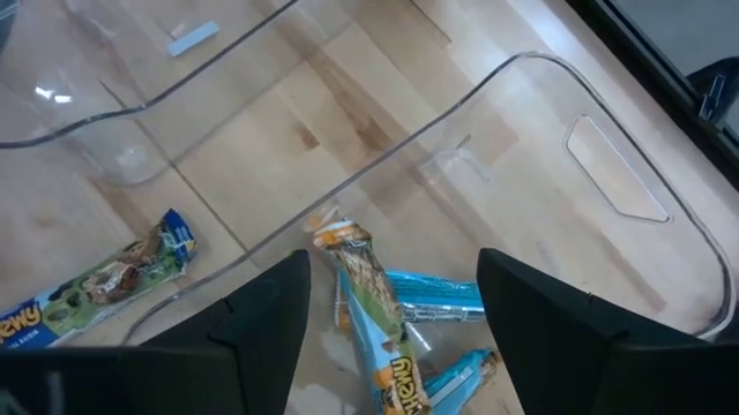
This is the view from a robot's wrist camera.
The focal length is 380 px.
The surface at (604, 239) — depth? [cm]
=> Somewhere near 30.1 cm.
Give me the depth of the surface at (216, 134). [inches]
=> The camera is 10.1 in from the surface at (216, 134).
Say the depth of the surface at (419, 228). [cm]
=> I'd estimate 27.2 cm.
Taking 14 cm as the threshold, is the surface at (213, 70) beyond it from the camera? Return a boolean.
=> True
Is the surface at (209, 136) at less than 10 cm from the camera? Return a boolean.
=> False
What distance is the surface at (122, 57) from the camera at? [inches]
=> 10.0 in or so.
